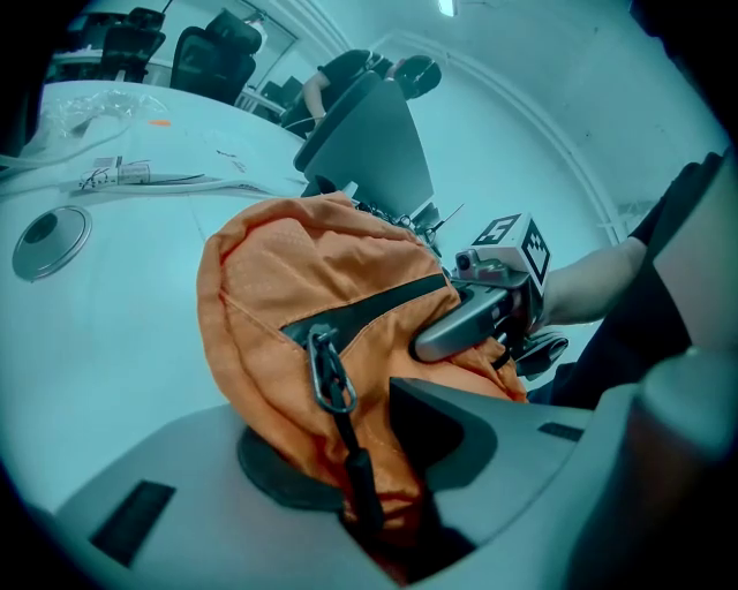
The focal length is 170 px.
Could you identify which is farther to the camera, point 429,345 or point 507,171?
point 507,171

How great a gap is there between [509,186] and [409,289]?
2.513 m

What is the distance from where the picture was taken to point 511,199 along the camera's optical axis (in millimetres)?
1579

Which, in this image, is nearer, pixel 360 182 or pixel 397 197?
pixel 360 182

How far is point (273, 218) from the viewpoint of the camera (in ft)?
0.327

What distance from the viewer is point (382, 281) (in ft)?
0.385

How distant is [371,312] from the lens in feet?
0.359

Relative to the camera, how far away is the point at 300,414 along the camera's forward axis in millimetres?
69

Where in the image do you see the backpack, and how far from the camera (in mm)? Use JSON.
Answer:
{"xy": [288, 277], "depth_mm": 95}

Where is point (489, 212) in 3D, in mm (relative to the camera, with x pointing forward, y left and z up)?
(1725, -1435, 991)

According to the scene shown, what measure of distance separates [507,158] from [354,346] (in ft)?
8.833

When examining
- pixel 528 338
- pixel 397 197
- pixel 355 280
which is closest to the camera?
pixel 355 280

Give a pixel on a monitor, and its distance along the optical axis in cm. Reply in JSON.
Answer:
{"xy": [370, 138], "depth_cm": 27.7}

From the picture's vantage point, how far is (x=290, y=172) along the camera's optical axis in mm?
303

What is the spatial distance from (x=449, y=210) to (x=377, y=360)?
2.281m

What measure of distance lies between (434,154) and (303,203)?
2431mm

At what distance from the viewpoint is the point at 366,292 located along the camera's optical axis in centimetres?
11.2

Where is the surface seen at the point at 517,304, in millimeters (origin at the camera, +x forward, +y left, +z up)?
(143, -148, -10)

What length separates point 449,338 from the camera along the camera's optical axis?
0.405 ft
